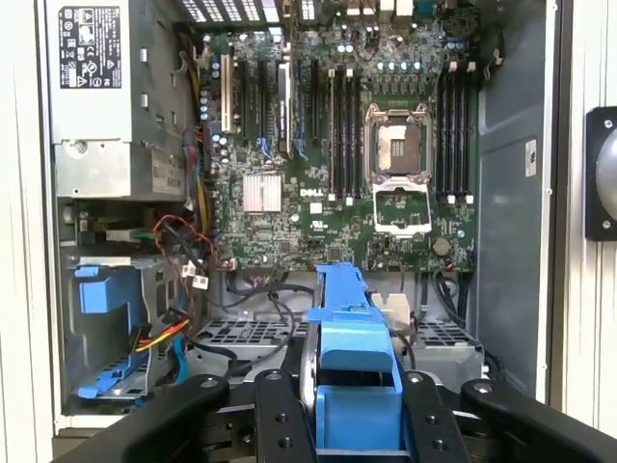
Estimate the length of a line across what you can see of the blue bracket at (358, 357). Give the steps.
Physical span ≈ 2.1 cm
Opposite edges: (319, 360), (394, 355)
Span in the image = √((394 − 319)² + (360 − 355)²) = 75 px
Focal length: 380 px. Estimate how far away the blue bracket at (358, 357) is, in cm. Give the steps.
Distance = focal length × physical span ÷ span in the image = 380 × 2.1 ÷ 75 = 10.6 cm
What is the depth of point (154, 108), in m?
0.349
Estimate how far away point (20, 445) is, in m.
0.493
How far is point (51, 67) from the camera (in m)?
0.304
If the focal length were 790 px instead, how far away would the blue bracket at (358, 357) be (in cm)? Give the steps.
Distance = focal length × physical span ÷ span in the image = 790 × 2.1 ÷ 75 = 22.1 cm
